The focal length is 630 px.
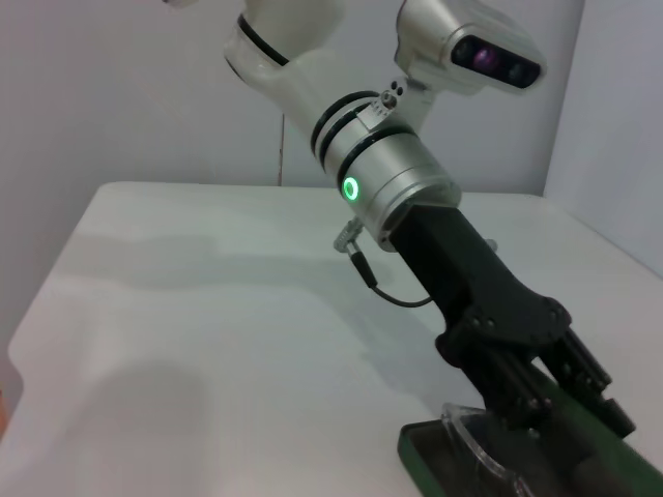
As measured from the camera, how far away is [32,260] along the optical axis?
81.5cm

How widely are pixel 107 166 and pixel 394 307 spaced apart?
0.422 metres

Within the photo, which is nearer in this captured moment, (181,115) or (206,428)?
(206,428)

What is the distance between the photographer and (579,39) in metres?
0.807

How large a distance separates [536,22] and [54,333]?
0.667 metres

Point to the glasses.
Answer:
[471, 440]

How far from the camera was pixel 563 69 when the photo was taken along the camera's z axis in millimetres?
842

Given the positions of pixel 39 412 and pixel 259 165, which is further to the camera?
pixel 259 165

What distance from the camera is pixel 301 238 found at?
68.9 cm

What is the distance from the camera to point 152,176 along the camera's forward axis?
2.616 ft

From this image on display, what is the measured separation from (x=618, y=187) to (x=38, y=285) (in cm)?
74.0

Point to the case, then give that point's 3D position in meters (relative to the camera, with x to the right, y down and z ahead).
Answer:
(430, 456), at (0.054, 0.121, 0.370)

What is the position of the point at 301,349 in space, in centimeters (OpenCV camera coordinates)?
(-2.9, 7.8, 49.2)

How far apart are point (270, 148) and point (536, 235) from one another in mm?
354

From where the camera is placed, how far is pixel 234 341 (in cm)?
49.1

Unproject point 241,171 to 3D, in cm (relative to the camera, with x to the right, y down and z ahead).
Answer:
(-12.7, -10.3, 82.1)

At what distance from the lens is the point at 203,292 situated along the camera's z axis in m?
0.555

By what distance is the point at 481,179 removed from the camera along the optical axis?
900 millimetres
